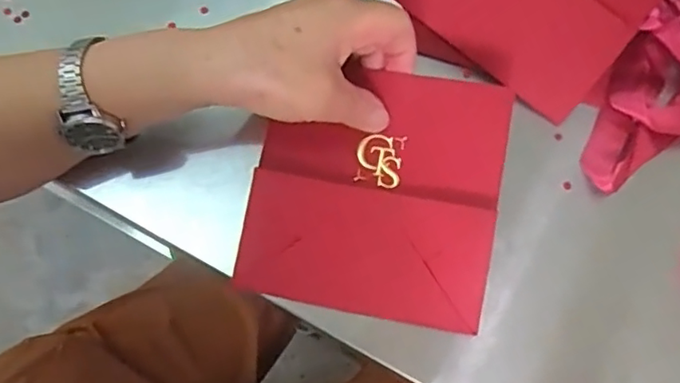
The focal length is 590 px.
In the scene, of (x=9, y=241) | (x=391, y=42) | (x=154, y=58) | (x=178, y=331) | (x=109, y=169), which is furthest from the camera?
(x=9, y=241)

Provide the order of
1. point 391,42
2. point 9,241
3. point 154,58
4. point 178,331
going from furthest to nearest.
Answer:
point 9,241 → point 178,331 → point 391,42 → point 154,58

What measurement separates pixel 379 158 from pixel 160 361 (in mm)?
293

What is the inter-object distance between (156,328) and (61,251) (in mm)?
749

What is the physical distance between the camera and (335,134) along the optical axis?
1.134 feet

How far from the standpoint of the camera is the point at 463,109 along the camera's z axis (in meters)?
0.336

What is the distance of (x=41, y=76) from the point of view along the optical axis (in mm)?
297

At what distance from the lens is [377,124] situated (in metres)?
0.341

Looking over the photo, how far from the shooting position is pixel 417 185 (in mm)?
345

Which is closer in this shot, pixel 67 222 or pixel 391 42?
pixel 391 42

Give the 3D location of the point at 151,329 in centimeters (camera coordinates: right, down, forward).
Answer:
(-16.6, 12.1, 51.7)

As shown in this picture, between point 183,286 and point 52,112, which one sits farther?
point 183,286

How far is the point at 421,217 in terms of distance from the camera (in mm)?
330

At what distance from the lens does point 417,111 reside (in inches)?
13.56

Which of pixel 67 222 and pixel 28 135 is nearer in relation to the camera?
pixel 28 135

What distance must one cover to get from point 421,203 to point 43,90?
206 millimetres

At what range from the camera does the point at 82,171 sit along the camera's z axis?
35.8cm

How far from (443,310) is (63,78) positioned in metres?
0.235

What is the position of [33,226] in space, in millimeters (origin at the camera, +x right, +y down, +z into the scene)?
(-589, 67, 1133)

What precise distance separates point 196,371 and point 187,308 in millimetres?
55

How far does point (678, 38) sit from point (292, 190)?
266 millimetres

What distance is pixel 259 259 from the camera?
13.23 inches

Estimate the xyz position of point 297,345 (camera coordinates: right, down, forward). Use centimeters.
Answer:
(-7.4, 26.8, 102.7)
